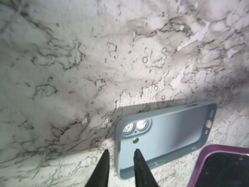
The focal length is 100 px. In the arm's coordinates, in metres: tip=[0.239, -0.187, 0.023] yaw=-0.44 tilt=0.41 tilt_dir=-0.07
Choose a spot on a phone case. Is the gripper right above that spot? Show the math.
Phone case: pixel (161, 134)
Spot straight below the gripper: (114, 145)
Gap right in the image ≈ 0.061 m
Gap up in the image ≈ -0.005 m (as if seen from straight overhead; perspective puts the point's pixel above the landing spot)
Image right, in the arm's axes = (cos(yaw), sin(yaw)) = (cos(-0.44), sin(-0.44)) = (0.905, -0.426)
Image up, in the arm's axes = (-sin(yaw), cos(yaw)) = (0.426, 0.905)
Move = gap right · image right + gap up · image up = 0.061 · (0.905, -0.426) + (-0.005) · (0.426, 0.905) = (0.053, -0.031) m
Goal = tip + move = (0.239, -0.187) + (0.053, -0.031) = (0.292, -0.218) m
Length of the move = √(0.053² + (-0.031)²) = 0.061 m
Lined up (within 0.02 m)? 0.061 ≥ 0.02, so no
